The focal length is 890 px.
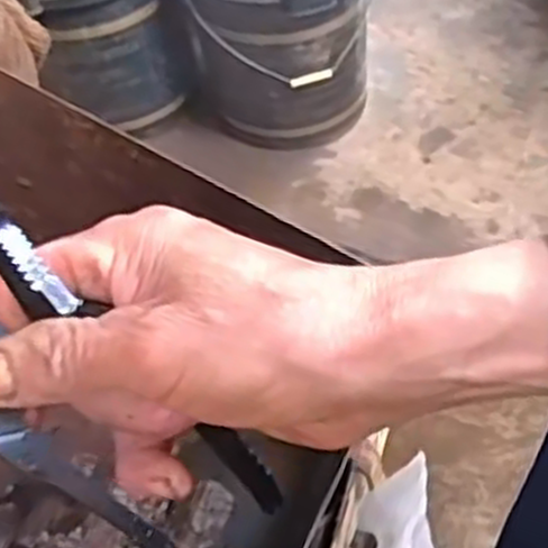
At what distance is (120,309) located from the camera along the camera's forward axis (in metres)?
0.272

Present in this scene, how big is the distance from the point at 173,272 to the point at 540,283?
0.108 m

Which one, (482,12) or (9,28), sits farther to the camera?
(482,12)

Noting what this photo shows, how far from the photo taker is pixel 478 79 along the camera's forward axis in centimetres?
199.1

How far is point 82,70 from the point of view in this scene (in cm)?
180.1

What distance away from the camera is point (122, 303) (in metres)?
0.275

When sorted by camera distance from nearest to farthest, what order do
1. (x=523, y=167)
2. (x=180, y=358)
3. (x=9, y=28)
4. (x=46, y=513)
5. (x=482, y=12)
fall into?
(x=180, y=358)
(x=46, y=513)
(x=9, y=28)
(x=523, y=167)
(x=482, y=12)

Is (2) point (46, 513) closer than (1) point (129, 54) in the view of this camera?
Yes

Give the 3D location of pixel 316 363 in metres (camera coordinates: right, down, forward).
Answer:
(0.012, 0.025, 0.250)

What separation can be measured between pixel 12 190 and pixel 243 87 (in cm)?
130.5

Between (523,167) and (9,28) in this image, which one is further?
(523,167)

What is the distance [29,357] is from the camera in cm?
27.1

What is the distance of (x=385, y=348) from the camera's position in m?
0.252

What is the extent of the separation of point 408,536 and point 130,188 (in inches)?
11.01

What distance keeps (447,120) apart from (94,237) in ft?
5.617

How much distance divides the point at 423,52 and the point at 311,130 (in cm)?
41.9

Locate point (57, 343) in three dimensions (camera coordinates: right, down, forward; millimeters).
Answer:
(-63, 20, 270)

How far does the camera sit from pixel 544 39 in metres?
2.048

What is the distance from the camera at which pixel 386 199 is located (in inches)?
68.72

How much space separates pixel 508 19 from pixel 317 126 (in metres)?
0.652

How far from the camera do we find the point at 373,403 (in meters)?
0.263

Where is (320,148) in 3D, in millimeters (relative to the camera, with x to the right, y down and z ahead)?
(100, -261, 1857)

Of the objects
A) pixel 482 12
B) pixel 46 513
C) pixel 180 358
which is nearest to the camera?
pixel 180 358
